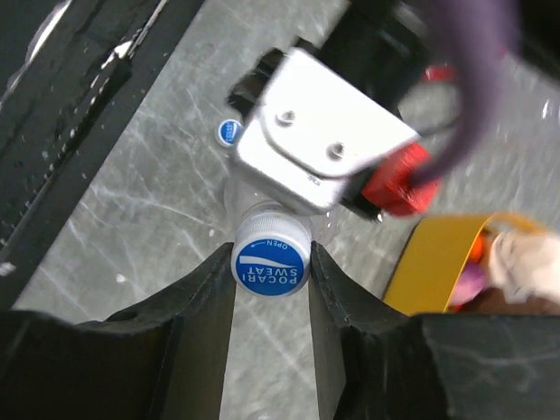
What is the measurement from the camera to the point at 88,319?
0.371m

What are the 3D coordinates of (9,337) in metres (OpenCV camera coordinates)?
(-0.026, 0.012, 0.034)

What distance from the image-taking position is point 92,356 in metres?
0.046

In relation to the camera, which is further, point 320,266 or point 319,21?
point 319,21

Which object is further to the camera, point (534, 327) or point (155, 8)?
point (155, 8)

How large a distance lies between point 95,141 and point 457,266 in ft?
1.345

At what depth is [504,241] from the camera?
0.451m

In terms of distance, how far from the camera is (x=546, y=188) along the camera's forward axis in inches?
23.75

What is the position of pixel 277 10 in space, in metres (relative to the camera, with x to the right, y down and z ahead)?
(-0.003, -0.234, 0.412)

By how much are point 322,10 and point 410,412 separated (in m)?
0.477

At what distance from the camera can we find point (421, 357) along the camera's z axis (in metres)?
0.033

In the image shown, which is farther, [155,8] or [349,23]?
[155,8]

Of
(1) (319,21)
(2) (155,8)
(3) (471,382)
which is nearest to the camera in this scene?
(3) (471,382)

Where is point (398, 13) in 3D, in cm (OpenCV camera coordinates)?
(5.3, -8.7, 15.5)

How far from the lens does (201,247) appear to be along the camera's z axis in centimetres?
40.5

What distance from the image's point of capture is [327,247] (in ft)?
1.518

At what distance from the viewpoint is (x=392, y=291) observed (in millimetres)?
480

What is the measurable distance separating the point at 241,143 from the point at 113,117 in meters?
0.305

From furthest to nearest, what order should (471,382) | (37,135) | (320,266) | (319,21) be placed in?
(319,21) > (37,135) > (320,266) > (471,382)

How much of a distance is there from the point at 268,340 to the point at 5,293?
28.3 cm

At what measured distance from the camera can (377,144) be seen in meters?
0.118

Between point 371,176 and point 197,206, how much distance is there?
12.14 inches

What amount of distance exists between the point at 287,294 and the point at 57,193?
0.317m
